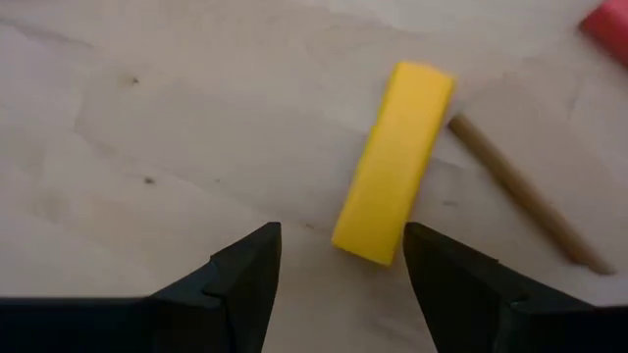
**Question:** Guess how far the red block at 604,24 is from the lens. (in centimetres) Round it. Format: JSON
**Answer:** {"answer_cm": 11}

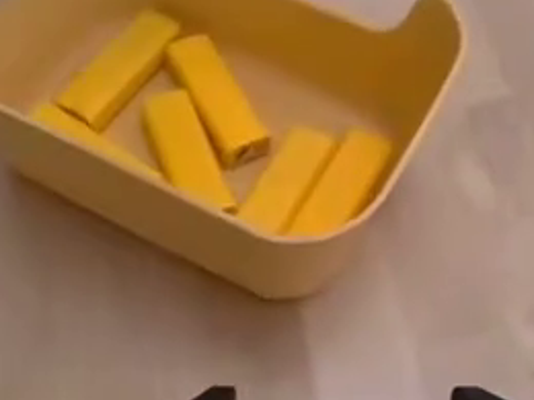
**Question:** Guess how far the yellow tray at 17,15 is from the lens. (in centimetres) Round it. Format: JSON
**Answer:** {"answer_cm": 30}

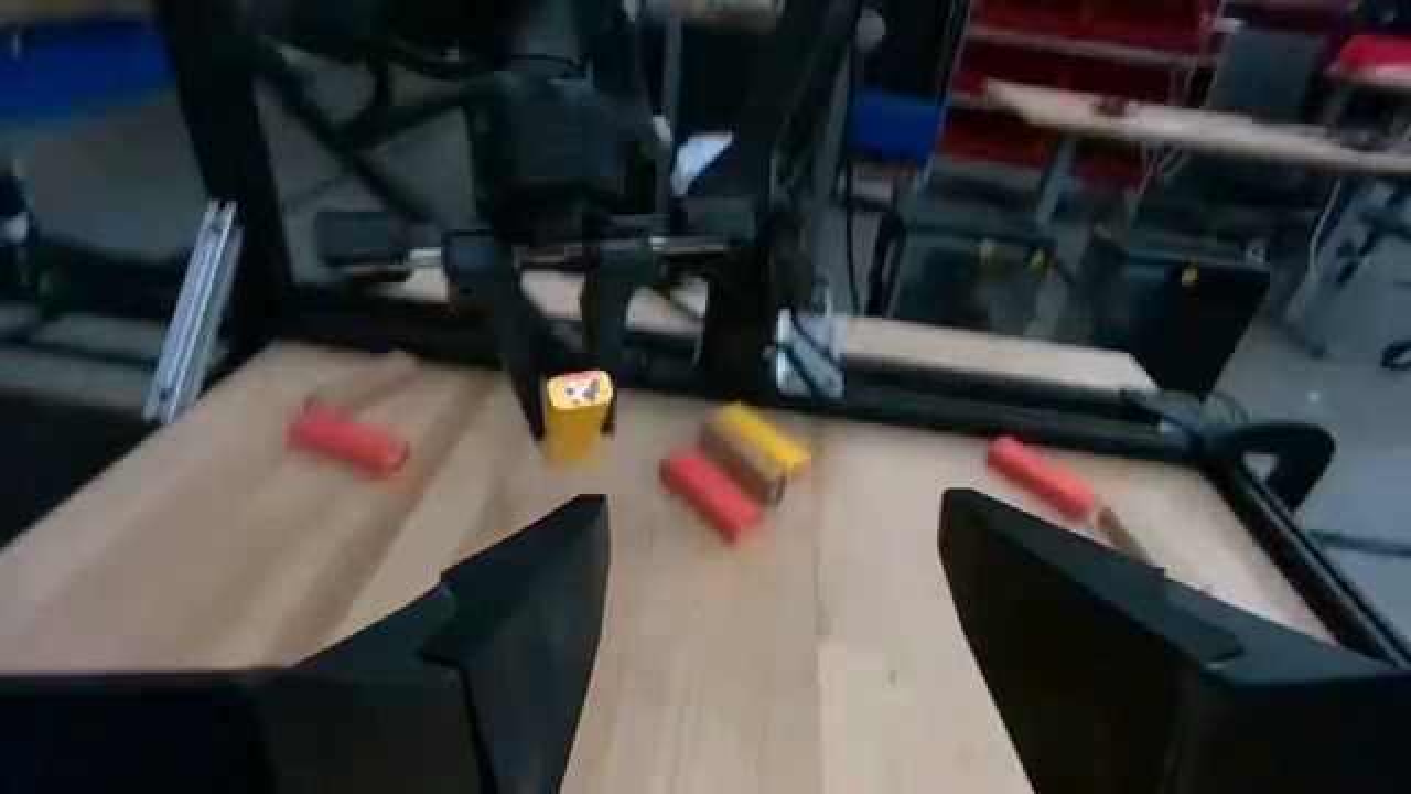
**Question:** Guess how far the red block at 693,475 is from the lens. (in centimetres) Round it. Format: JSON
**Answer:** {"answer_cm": 44}

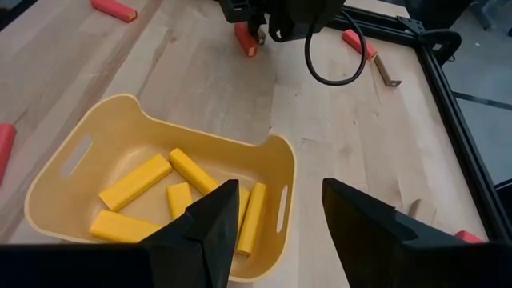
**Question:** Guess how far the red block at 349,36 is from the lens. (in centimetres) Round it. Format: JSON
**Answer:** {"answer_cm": 52}

